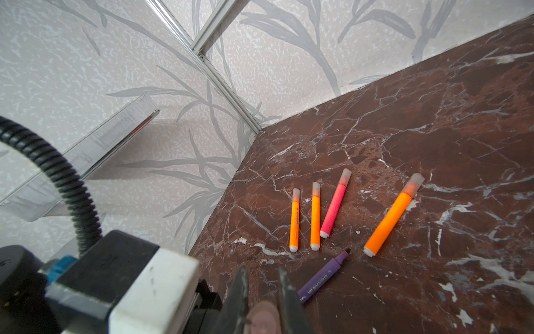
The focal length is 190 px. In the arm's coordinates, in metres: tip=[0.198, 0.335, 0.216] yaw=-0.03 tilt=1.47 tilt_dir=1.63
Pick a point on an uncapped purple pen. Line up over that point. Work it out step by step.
Uncapped purple pen: pixel (323, 277)
Going straight down, the gripper lands: below the picture
Offset right in the picture ≈ -0.043 m
Offset up in the picture ≈ 0.089 m
Picture right, in the arm's axes = (cos(yaw), sin(yaw)) = (cos(-0.03), sin(-0.03)) = (1.000, -0.030)
Picture up, in the arm's axes = (-sin(yaw), cos(yaw)) = (0.030, 1.000)
Move = offset right × picture right + offset up × picture up = -0.043 × (1.000, -0.030) + 0.089 × (0.030, 1.000) = (-0.040, 0.090) m
Goal = tip + move = (0.198, 0.335) + (-0.040, 0.090) = (0.158, 0.425) m
Distance to move = √((-0.040)² + 0.090²) = 0.098 m
Lined up to begin with (within 0.02 m)? 0.098 ≥ 0.02, so no
